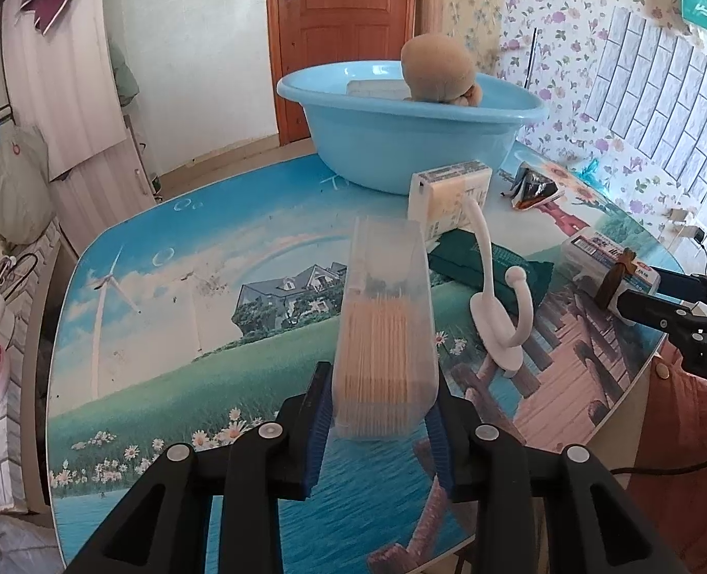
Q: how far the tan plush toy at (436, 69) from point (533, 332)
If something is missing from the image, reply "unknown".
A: 157 mm.
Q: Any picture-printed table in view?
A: Yes.
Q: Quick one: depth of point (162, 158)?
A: 1238 mm.
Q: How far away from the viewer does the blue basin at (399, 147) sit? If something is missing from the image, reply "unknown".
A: 198 mm.
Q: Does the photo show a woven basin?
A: No.
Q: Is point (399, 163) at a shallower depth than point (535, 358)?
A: No.
